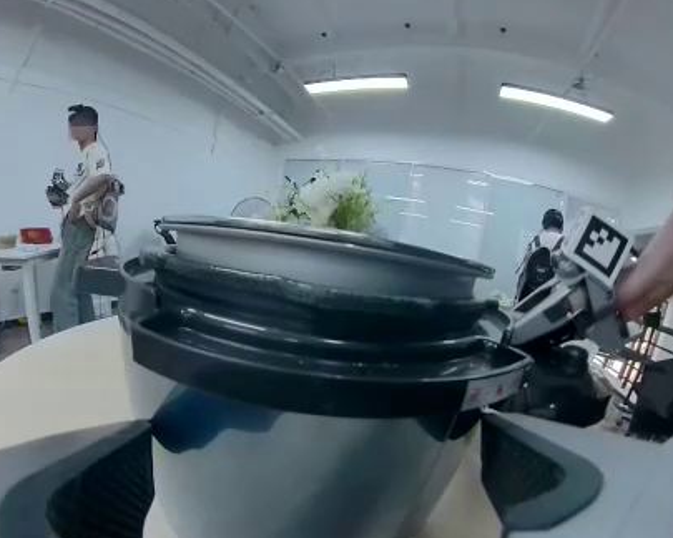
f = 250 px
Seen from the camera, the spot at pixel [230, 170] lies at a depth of 11.6 feet.
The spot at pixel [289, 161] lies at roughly 14.2 feet from the camera.
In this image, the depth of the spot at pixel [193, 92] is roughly 8.9 feet.
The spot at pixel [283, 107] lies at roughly 13.1 feet from the camera.
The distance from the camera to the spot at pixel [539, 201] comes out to 9.6 feet.
